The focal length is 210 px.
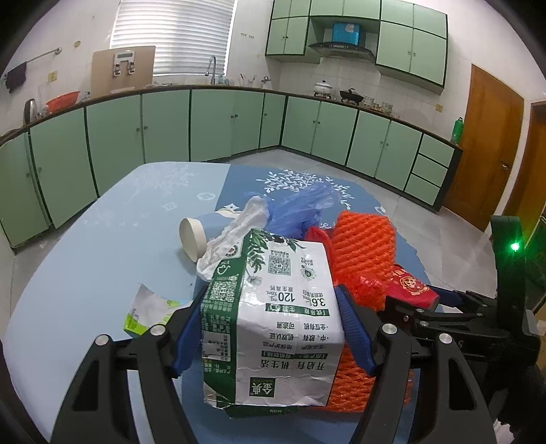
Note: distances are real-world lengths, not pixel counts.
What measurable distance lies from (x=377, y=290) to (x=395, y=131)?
85.72 inches

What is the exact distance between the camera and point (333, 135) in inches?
82.90

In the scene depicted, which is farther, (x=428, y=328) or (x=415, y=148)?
(x=415, y=148)

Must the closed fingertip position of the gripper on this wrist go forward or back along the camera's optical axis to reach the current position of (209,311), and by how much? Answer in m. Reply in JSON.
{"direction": "back", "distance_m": 0.039}

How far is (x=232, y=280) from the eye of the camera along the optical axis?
10.7 centimetres

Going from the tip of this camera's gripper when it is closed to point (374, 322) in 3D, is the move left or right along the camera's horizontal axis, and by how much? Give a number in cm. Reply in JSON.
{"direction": "right", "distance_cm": 4.4}

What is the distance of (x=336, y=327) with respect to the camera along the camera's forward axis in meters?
0.09

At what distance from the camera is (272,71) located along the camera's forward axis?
2.39 m

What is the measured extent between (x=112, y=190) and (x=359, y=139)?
7.317 ft

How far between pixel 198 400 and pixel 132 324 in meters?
0.08

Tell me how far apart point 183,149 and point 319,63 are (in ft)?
7.29

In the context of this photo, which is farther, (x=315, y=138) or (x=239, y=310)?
(x=315, y=138)

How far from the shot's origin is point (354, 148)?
6.648 feet

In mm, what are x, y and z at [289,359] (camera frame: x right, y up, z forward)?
(8, -60, 86)

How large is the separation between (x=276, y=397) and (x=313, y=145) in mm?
2542

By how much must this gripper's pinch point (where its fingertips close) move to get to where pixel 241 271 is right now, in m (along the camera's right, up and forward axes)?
(-0.017, 0.014, -0.019)

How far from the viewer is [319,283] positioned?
110 millimetres

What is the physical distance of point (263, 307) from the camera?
94 millimetres

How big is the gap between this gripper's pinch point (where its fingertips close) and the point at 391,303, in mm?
108

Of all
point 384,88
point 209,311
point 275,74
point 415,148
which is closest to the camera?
point 209,311

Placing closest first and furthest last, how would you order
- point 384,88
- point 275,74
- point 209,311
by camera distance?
point 209,311 → point 384,88 → point 275,74

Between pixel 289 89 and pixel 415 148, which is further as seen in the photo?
pixel 289 89

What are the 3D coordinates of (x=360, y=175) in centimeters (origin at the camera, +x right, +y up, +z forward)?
(96.6, 63.0, 211.4)

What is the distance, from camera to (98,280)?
0.582 feet

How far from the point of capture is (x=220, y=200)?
348 millimetres

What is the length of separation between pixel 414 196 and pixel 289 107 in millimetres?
1787

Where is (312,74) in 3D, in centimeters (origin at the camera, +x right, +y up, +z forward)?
(55.0, 220.6, 228.9)
